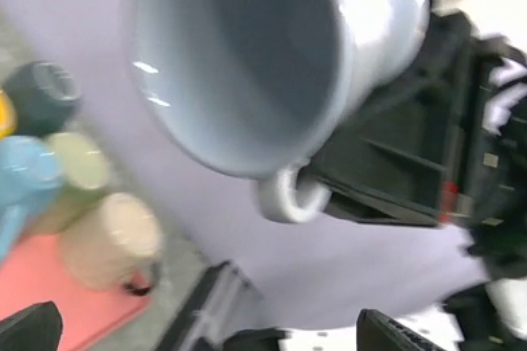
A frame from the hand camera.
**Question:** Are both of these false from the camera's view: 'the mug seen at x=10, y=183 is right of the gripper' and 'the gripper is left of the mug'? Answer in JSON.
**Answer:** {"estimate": "yes"}

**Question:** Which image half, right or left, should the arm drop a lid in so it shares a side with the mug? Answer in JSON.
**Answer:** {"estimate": "left"}

